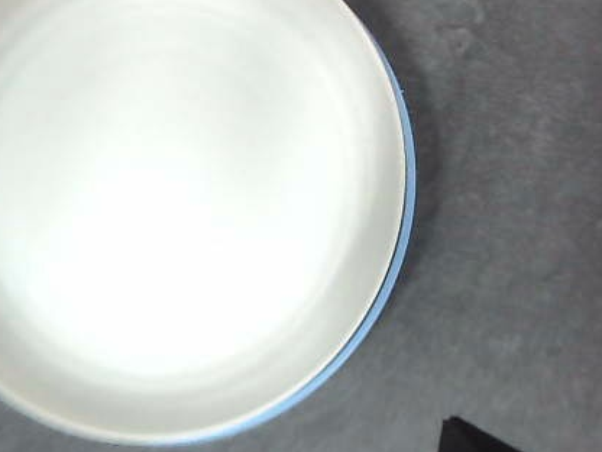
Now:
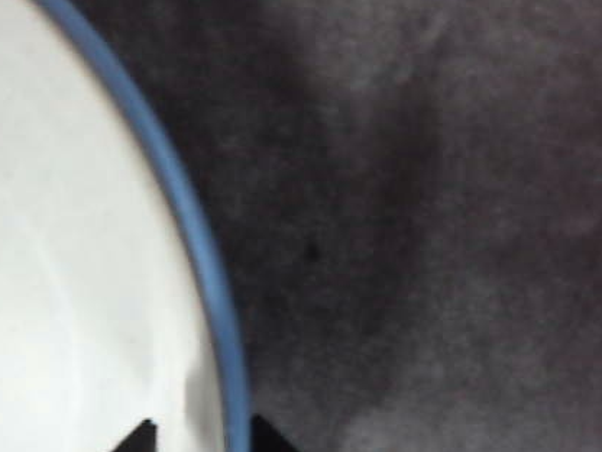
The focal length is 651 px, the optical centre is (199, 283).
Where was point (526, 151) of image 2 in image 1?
[500, 97]
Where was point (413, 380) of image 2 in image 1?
[449, 203]
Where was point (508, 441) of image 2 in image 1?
[493, 229]
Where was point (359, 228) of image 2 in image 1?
[426, 131]
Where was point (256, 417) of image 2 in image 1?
on the gripper
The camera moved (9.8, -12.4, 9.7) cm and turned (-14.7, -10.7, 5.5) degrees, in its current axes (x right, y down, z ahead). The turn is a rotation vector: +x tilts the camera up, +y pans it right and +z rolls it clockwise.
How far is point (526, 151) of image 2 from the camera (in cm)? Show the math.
Same point in image 1: (500, 97)
Lens distortion: small
Without the rotation = (500, 97) rotated by (14.7, 10.7, -5.5) degrees = (685, -185)
Parallax in y = -185 − 151 = -336 px
Pixels from centre = -185 − 283 = -468 px
Depth = (focal length × move down − pixels from centre × move ahead) ÷ parallax = (651 × (-12.4) − (-468) × 9.7) ÷ (-336) = (-8072.4 − (-4539.6)) ÷ (-336) = -3532.8 ÷ (-336) = 10.5 cm
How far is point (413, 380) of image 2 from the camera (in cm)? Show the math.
Same point in image 1: (449, 203)
Lens distortion: small
Without the rotation = (449, 203) rotated by (14.7, 10.7, -5.5) degrees = (609, -30)
Parallax in y = -30 − 380 = -410 px
Pixels from centre = -30 − 283 = -313 px
Depth = (focal length × move down − pixels from centre × move ahead) ÷ parallax = (651 × (-12.4) − (-313) × 9.7) ÷ (-410) = (-8072.4 − (-3036.1)) ÷ (-410) = -5036.3 ÷ (-410) = 12.3 cm
